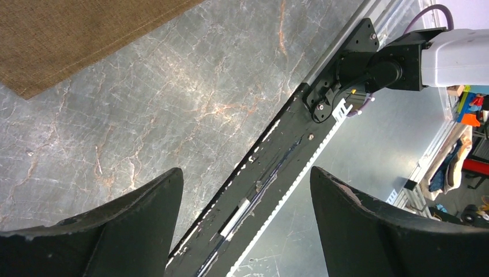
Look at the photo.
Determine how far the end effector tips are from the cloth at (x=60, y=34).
225 mm.
